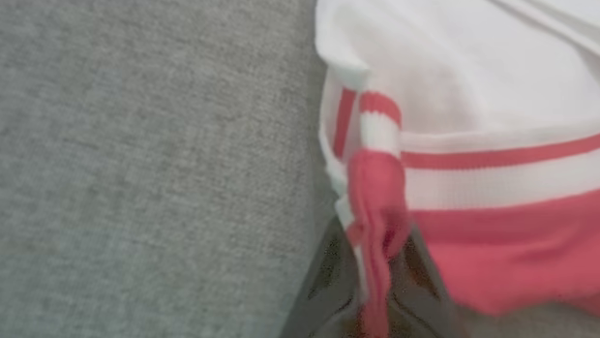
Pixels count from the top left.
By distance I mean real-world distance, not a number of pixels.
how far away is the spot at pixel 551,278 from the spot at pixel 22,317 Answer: Close to 10 cm.
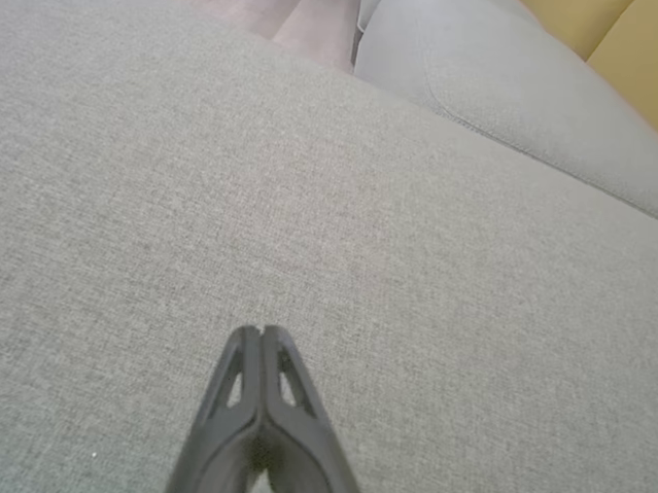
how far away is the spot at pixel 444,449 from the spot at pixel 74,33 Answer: Close to 30 cm.
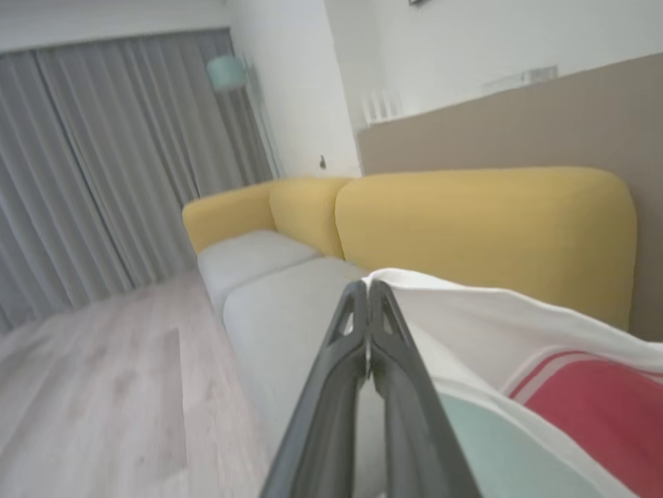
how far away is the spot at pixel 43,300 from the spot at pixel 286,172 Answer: Close to 240 cm.
